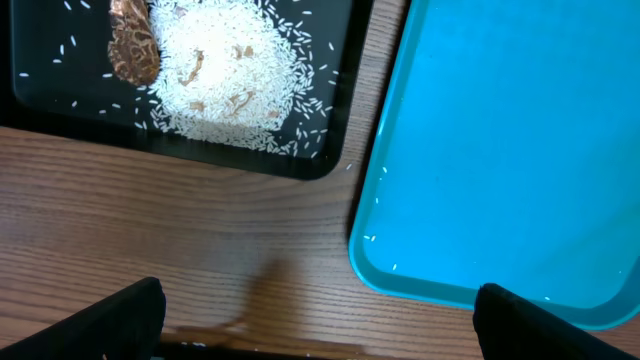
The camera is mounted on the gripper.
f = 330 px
Report the distance the black tray @ [65, 83] lies ahead of the fingertips along the gripper's heading.
18.9 cm along the approach axis.

Sideways and up-down adjustment to point the claw at the black tray @ [65, 83]?
Translate 20.1 cm left and 3.0 cm up.

Estimate the left/right move needed to align the gripper with the brown scrap @ [201, 56].
For the brown scrap @ [201, 56]: 9.2 cm left.

How far should the end effector advance along its axis to be level with the teal tray @ [501, 199]?
Looks like 18.7 cm.

